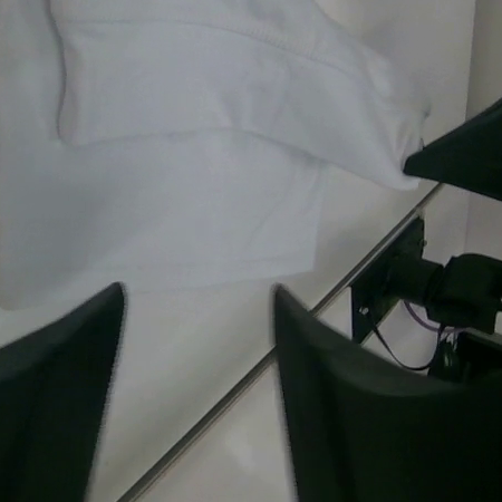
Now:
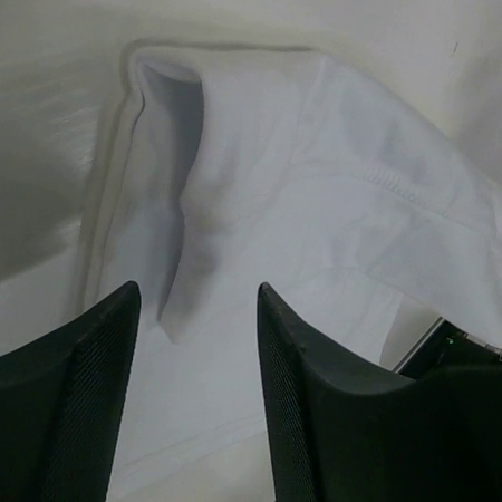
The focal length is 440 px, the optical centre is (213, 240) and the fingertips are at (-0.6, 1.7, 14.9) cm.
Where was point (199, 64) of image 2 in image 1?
out of view
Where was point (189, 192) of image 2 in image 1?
out of view
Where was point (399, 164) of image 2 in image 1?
[265, 14]
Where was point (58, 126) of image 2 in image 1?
out of view
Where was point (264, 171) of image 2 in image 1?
out of view
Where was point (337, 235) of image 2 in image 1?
[228, 93]
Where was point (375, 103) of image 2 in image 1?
out of view
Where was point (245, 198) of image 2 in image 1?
[103, 3]
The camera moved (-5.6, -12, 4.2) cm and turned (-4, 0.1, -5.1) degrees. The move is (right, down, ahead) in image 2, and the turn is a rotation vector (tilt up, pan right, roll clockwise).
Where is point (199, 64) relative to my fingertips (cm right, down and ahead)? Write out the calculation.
Match in image 1: out of view, so can't triangulate
Estimated depth ~ 14.4 cm
Right of the camera = (x - centre x) * depth / focal length = (199 - 213) * 14.4 / 440 = -0.5 cm
Down from the camera = (y - centre y) * depth / focal length = (64 - 240) * 14.4 / 440 = -5.8 cm
From the fingertips = (right, down, depth) - fingertips = (-0.5, -5.8, 14.4) - (-0.6, 1.7, 14.9) = (0.1, -7.5, -0.5) cm
If I closed now, would that point be between the fingertips? no
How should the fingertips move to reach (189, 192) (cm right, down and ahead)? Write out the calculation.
Match in image 1: out of view, so can't triangulate
Estimated depth ~ 15.7 cm
Right of the camera = (x - centre x) * depth / focal length = (189 - 213) * 15.7 / 440 = -0.9 cm
Down from the camera = (y - centre y) * depth / focal length = (192 - 240) * 15.7 / 440 = -1.7 cm
From the fingertips = (right, down, depth) - fingertips = (-0.9, -1.7, 15.7) - (-0.6, 1.7, 14.9) = (-0.3, -3.4, 0.8) cm
If I closed now, would that point be between the fingertips? no
